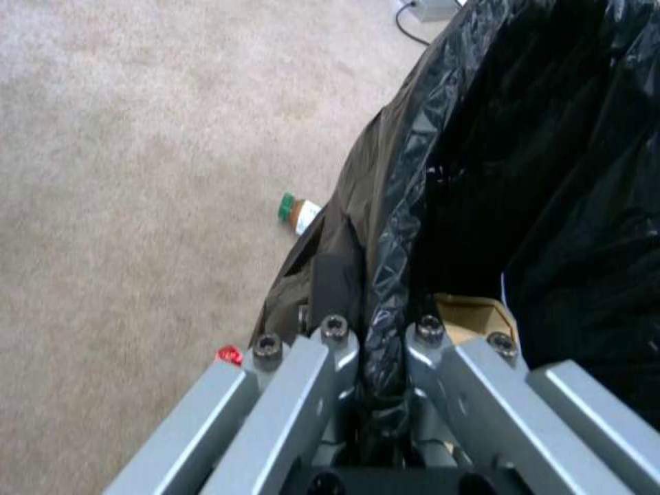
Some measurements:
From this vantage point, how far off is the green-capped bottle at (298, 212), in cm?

61 cm

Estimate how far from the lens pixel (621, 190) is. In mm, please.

173 mm

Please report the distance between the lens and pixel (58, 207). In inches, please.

21 in

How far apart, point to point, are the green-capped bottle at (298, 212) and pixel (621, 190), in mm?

487 mm

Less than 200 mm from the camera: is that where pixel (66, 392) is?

no

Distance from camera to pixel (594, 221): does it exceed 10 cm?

yes

